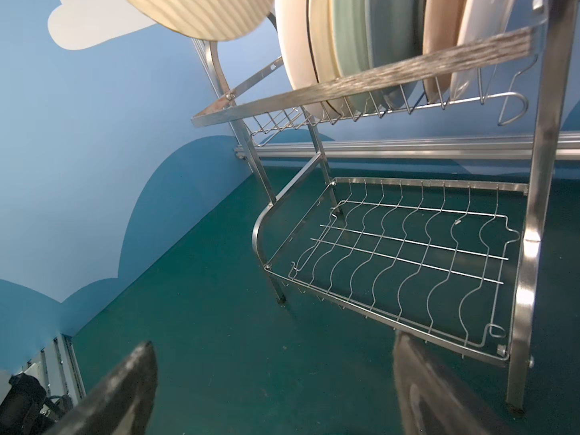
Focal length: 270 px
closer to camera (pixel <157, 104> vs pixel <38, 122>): pixel <38, 122>
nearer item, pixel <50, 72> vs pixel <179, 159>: pixel <50, 72>
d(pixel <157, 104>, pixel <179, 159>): 0.160 meters
